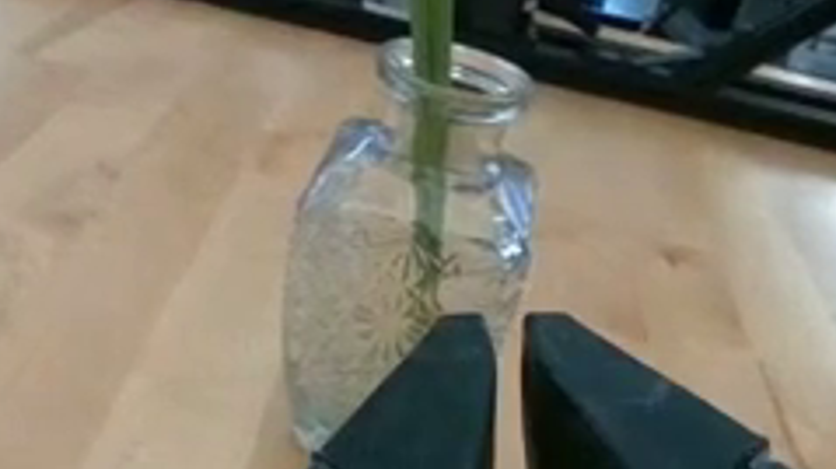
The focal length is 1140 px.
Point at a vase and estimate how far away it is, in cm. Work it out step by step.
Pixel: (411, 232)
Endpoints: (291, 235), (526, 270)
Span in pixels = sqrt((526 - 291)^2 + (270 - 235)^2) = 238 px
True span: about 6.9 cm
Distance from the camera = focal length * true span / span in pixels = 1140 * 6.9 / 238 = 33.1 cm
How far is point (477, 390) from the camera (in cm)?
8.7
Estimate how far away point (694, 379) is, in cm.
45.6
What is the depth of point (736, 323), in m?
0.508
